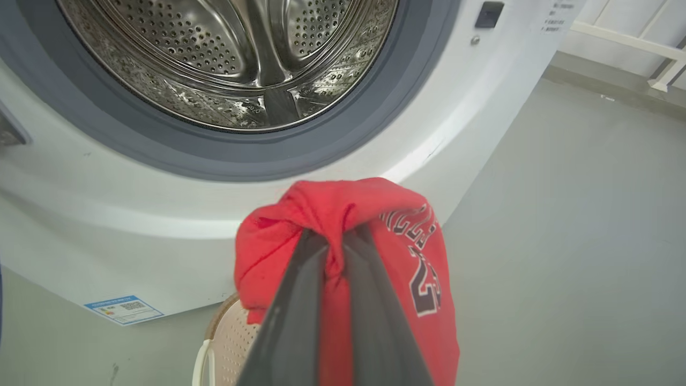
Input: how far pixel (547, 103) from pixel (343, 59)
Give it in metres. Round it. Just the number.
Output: 1.01
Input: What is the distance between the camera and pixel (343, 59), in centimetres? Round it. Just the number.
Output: 58
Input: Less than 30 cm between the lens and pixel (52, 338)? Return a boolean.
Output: False
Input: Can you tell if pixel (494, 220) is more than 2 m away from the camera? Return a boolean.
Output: False
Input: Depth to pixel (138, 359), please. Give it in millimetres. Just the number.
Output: 437
